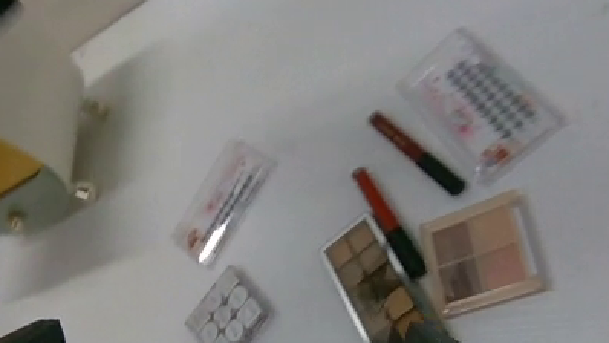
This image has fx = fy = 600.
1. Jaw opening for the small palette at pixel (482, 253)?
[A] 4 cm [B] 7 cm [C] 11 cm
B
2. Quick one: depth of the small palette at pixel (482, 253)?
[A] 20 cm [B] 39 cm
B
